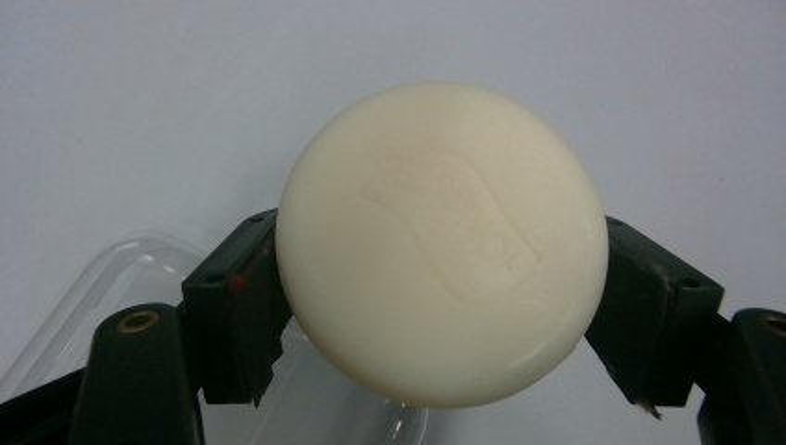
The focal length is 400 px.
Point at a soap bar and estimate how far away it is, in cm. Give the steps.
Position in the image: (443, 243)
Opposite edges: (338, 117), (544, 374)
Apparent size = sqrt((544 - 338)^2 + (374 - 117)^2) = 329 px
True size ≈ 6.0 cm
Depth = focal length * true size / apparent size = 400 * 6.0 / 329 = 7.3 cm
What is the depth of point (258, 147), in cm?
18.2
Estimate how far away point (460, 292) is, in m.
0.07
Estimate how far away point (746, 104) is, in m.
0.20
